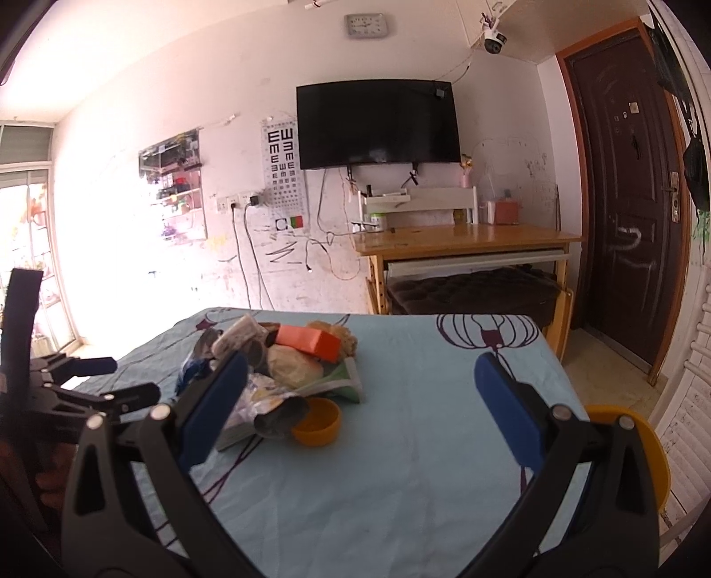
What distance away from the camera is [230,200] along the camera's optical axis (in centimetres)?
155.1

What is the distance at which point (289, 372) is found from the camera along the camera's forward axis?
9.02 inches

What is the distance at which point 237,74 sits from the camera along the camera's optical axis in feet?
4.316

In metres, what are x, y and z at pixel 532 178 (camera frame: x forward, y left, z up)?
(1.577, -1.226, 0.727)

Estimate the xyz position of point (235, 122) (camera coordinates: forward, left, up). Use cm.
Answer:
(142.0, 80.9, 102.0)

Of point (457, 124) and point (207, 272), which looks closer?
point (457, 124)

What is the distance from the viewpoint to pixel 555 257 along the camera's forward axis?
3.466 ft

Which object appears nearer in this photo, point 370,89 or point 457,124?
point 370,89

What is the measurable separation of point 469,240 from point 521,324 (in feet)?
2.817

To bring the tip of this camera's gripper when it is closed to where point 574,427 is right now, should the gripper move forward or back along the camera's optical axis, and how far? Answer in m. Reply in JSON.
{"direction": "back", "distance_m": 0.077}

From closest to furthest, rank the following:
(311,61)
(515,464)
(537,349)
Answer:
(515,464), (537,349), (311,61)

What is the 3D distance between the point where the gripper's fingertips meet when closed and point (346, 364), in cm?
11.9

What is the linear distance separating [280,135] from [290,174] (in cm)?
26.6

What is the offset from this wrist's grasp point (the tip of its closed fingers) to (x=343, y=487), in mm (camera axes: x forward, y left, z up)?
(11, 12, -98)

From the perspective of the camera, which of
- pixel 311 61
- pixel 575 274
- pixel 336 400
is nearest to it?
pixel 336 400

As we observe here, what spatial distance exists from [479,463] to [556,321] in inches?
54.71

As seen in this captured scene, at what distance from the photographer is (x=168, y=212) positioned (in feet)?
5.127

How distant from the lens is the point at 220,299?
67.21 inches

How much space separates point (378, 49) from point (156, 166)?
175.4cm

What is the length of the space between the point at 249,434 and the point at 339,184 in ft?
5.048

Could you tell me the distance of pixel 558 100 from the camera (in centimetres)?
125.9

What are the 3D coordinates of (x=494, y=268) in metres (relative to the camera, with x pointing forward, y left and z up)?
(1.468, -0.786, 0.068)

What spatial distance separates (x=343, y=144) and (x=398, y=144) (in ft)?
1.044

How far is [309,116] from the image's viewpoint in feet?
4.524

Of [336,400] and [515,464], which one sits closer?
[515,464]

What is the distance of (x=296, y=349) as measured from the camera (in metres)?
0.257

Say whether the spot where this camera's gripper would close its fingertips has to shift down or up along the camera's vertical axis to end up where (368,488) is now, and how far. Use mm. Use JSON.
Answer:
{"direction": "down", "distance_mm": 97}
